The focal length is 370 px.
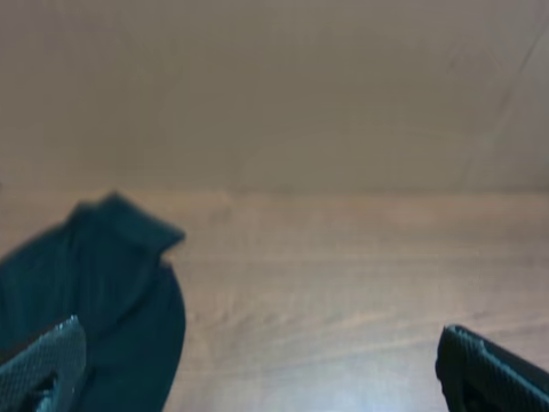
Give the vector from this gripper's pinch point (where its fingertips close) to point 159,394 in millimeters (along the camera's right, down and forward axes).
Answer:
(-119, 166, 293)

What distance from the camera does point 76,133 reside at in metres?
0.560

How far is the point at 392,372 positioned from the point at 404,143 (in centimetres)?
34.3

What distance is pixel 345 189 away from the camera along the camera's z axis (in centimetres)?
66.2

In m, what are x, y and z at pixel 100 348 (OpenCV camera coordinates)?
(-0.200, 0.163, 0.416)

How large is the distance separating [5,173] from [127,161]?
0.713 feet

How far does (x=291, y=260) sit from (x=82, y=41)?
0.400 metres

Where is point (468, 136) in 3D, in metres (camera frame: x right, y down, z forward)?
(0.304, -0.109, 0.590)

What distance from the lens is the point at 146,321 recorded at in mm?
448

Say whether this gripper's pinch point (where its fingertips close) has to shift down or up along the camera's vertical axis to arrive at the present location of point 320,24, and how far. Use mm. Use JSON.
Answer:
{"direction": "up", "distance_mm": 258}

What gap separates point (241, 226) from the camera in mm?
593

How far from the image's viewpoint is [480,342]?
81mm

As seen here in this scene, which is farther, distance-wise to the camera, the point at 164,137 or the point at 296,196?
the point at 296,196

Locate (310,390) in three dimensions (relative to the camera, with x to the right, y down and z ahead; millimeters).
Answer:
(39, 201, 402)

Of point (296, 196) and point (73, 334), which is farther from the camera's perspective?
point (296, 196)

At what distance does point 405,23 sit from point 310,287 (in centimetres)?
35.8

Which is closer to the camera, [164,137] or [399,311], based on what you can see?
[399,311]

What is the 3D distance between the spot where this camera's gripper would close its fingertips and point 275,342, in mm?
372

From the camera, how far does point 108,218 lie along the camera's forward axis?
56.2 centimetres

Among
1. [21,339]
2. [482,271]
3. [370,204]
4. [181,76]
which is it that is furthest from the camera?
[370,204]

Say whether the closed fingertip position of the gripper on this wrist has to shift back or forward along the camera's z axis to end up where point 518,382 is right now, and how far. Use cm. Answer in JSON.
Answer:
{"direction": "back", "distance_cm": 2.8}

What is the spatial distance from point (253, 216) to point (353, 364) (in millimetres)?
277

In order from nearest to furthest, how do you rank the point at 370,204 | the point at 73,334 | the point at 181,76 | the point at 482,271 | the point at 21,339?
the point at 73,334
the point at 21,339
the point at 181,76
the point at 482,271
the point at 370,204

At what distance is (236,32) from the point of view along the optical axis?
462 millimetres

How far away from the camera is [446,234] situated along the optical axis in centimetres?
59.5

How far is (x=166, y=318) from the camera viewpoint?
17.83 inches

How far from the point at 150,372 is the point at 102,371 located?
0.051 meters
